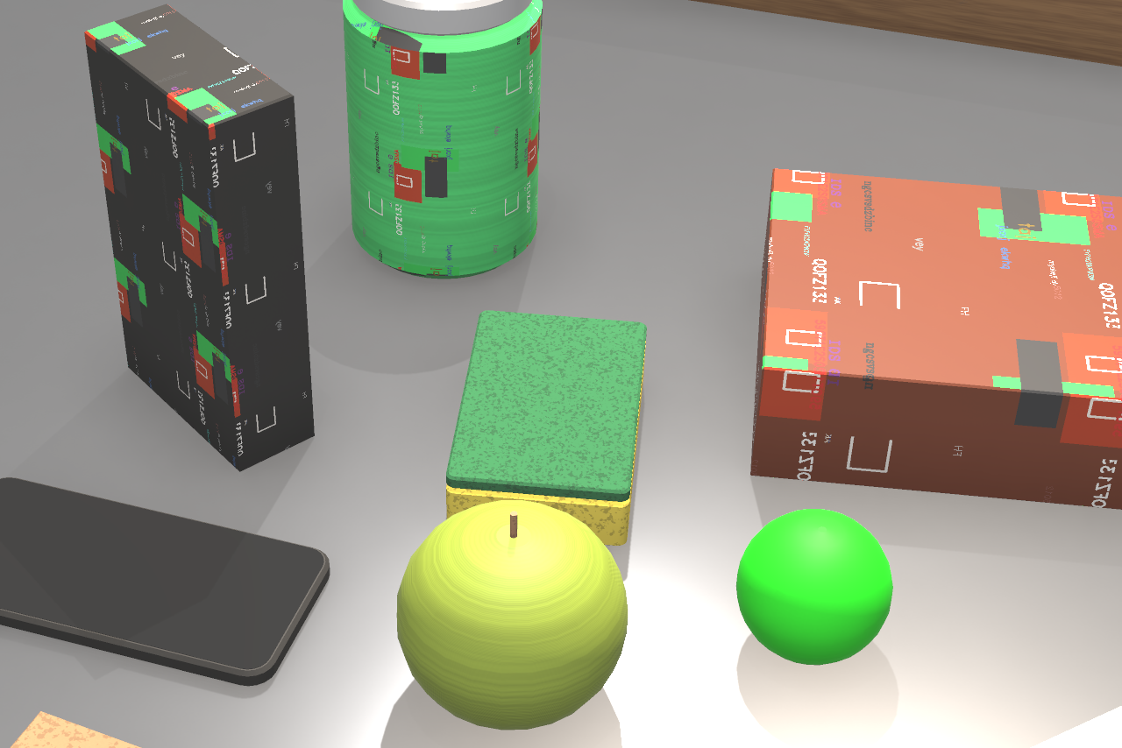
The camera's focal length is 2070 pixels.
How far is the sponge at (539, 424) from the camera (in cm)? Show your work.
True span ≈ 7.2 cm
Endpoints: (458, 416), (637, 435)
Apparent span = sqrt((637 - 458)^2 + (435 - 416)^2) = 180 px
Distance = focal length * true span / apparent span = 2070 * 7.2 / 180 = 82.8 cm
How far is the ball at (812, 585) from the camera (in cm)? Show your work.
True span ≈ 5.5 cm
Endpoints: (759, 532), (869, 642)
Apparent span = sqrt((869 - 759)^2 + (642 - 532)^2) = 156 px
Distance = focal length * true span / apparent span = 2070 * 5.5 / 156 = 73.0 cm
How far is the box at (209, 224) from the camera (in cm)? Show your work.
True span ≈ 18.2 cm
Endpoints: (182, 16), (242, 470)
Apparent span = sqrt((242 - 182)^2 + (470 - 16)^2) = 458 px
Distance = focal length * true span / apparent span = 2070 * 18.2 / 458 = 82.3 cm
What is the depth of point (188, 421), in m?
0.861
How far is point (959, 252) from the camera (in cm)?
87.6
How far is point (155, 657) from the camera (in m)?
0.751
